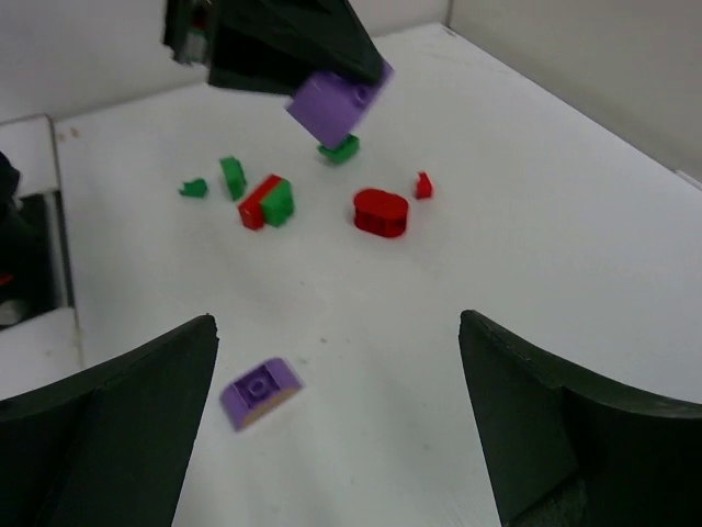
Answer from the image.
Q1. If both were the same real size, which would look smaller in the photo: the green brick seen at [276, 205] or the purple brick seen at [330, 104]?
A: the purple brick B: the green brick
A1. B

Q2. After rotating the image 180 degrees, would the green brick seen at [276, 205] be shown lower than the purple brick seen at [330, 104]?
A: yes B: no
A2. B

